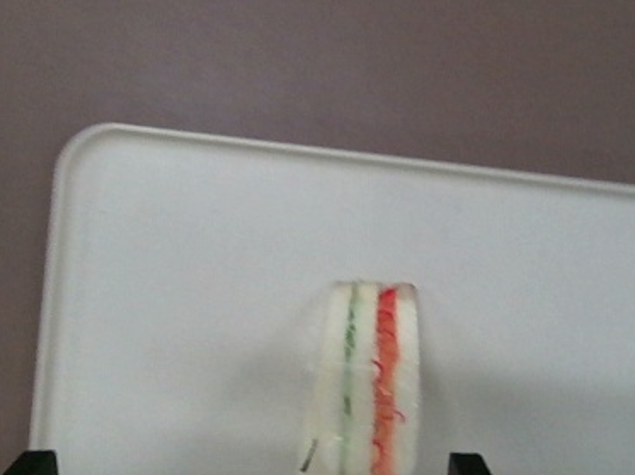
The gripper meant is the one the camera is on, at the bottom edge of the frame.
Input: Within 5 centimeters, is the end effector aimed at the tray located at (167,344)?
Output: no
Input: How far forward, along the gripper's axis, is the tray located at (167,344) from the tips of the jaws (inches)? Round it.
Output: ~9 inches
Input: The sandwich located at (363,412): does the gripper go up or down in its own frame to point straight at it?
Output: down
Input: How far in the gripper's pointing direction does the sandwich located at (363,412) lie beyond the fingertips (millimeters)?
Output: ~188 millimeters
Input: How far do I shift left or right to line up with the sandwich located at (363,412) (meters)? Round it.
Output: 0.04 meters to the right
